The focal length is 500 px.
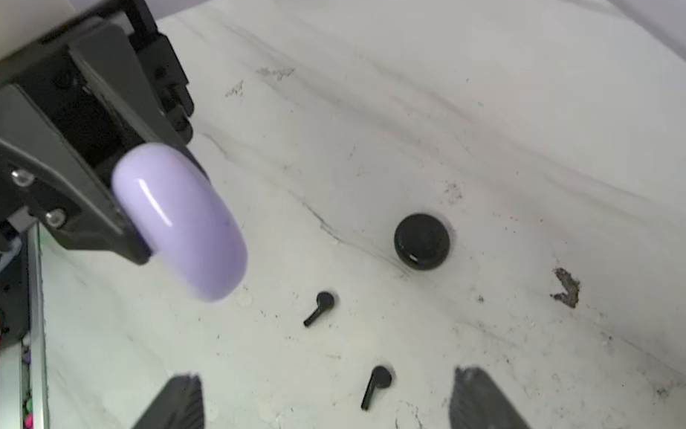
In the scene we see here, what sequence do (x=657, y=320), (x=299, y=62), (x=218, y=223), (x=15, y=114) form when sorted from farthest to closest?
(x=299, y=62), (x=657, y=320), (x=15, y=114), (x=218, y=223)

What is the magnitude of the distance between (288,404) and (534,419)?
0.610 feet

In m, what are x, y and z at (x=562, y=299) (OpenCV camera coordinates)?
(0.183, 0.061, 0.450)

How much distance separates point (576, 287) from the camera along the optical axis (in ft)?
1.487

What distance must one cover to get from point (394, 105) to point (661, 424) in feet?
1.117

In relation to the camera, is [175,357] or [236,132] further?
[236,132]

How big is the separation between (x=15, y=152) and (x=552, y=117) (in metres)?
0.506

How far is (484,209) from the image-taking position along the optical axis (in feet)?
1.610

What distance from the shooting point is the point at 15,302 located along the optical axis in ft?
1.553

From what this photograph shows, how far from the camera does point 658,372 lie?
16.57 inches

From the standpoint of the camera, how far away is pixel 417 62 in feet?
1.913

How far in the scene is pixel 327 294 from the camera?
457 millimetres

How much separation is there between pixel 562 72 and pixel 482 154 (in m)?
0.144

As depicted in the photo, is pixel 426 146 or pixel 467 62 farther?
pixel 467 62

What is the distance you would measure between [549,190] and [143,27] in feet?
1.344

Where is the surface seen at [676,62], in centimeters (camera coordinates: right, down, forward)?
(37.1, -16.1, 55.4)

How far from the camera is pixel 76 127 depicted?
0.195m

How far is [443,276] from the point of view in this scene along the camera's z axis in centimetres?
46.5

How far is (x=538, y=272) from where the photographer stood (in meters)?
0.461

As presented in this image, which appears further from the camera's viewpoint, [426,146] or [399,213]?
[426,146]

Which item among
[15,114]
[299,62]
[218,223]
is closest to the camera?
[218,223]

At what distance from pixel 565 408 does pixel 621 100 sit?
0.998ft

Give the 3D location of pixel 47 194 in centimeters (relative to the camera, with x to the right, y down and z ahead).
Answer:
(-10.8, -0.8, 18.0)
